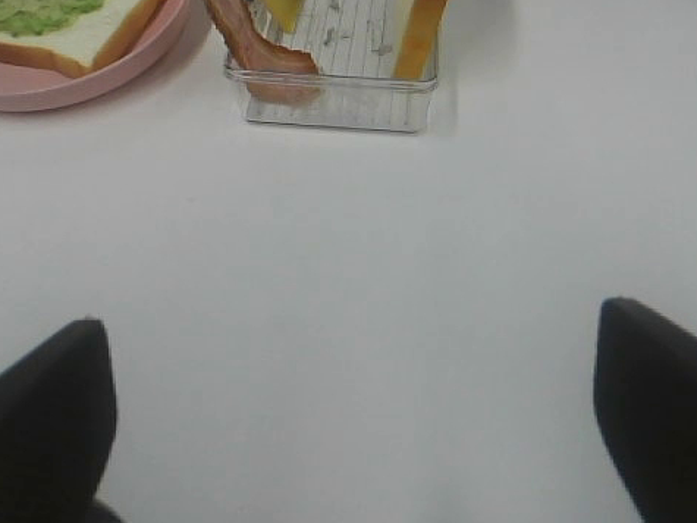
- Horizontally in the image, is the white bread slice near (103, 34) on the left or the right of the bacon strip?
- left
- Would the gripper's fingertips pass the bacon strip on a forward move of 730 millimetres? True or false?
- true
